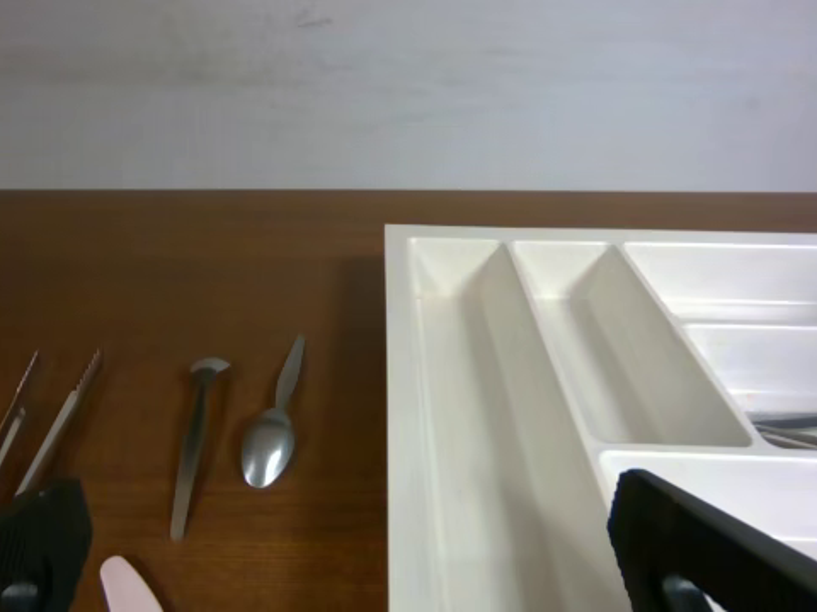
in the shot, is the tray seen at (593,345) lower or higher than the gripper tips Higher
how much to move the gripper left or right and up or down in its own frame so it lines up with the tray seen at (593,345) Right: 17cm and down: 13cm
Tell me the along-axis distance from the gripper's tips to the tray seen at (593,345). 27cm
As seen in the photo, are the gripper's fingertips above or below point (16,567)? Above
